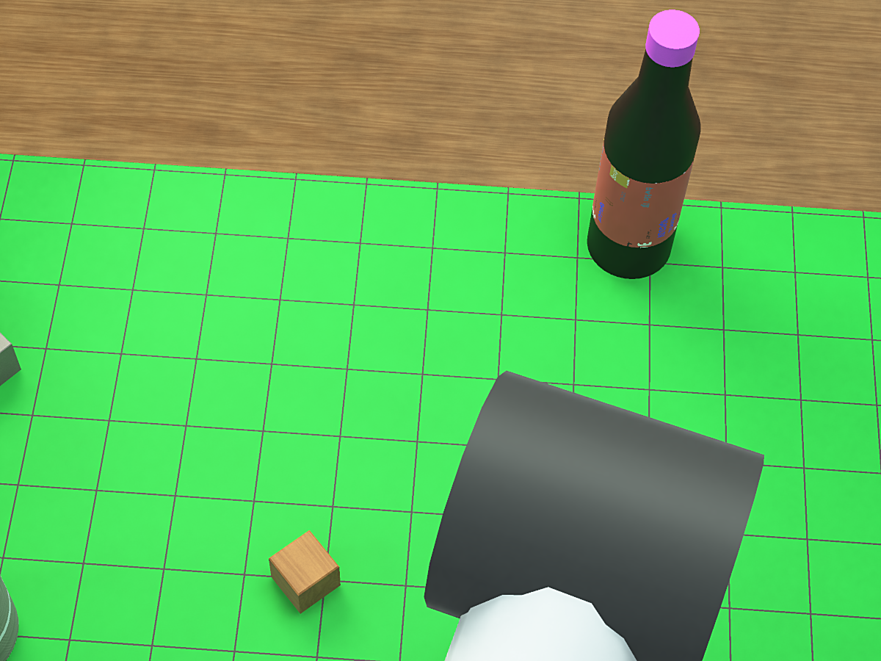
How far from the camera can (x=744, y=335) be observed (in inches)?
47.95

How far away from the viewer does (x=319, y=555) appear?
109.3cm

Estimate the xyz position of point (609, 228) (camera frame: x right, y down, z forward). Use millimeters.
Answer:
(115, -69, 1199)

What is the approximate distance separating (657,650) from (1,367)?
64.1 cm

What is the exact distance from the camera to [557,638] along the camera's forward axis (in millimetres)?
650

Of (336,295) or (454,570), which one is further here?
(336,295)

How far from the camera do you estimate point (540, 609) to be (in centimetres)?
65.3

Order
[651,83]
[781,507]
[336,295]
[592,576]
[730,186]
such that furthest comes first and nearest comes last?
[730,186], [336,295], [781,507], [651,83], [592,576]

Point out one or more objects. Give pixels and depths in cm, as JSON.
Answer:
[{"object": "bottle", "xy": [647, 156], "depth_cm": 111.8}]

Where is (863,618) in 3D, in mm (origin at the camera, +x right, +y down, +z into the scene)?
(266, 181, 1114)

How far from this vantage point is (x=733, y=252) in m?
1.253

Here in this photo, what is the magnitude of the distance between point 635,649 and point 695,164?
1.840m

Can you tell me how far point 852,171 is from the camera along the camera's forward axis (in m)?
2.444

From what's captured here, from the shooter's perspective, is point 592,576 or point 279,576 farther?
point 279,576

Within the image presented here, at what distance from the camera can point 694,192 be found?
2.420m

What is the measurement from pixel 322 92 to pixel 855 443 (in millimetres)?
1446

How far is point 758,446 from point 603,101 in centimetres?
138.1

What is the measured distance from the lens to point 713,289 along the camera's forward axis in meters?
1.237
